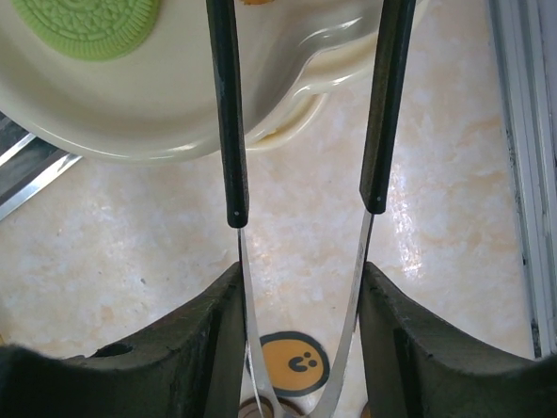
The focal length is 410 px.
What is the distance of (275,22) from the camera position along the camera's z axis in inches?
5.02

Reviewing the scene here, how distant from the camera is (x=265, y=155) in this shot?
383mm

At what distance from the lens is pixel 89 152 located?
0.14m

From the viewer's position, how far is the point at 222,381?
94mm

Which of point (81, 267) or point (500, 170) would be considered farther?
point (81, 267)

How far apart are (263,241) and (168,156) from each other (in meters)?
0.27

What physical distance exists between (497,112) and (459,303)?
196mm

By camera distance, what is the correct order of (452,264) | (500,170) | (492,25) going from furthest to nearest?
(452,264) → (500,170) → (492,25)

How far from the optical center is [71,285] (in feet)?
1.44

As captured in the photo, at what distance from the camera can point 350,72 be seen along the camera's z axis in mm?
228

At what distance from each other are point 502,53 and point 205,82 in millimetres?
316

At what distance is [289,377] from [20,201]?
32.3 centimetres

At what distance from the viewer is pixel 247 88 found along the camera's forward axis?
13.3 cm

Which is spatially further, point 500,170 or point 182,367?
point 500,170

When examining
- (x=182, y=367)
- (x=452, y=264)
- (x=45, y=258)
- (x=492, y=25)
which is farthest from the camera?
(x=45, y=258)

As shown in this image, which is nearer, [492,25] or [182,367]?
[182,367]

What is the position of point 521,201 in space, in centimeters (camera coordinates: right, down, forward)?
(23.7, -0.7, 37.4)

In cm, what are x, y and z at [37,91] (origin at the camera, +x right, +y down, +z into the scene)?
(-7.5, -3.7, 13.4)

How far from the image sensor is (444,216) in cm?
38.4

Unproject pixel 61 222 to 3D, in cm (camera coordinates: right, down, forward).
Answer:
(-21.1, 1.3, 41.8)

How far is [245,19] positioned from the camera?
0.13m

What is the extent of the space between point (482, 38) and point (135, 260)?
1.269 ft

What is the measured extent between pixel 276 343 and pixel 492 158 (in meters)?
0.29
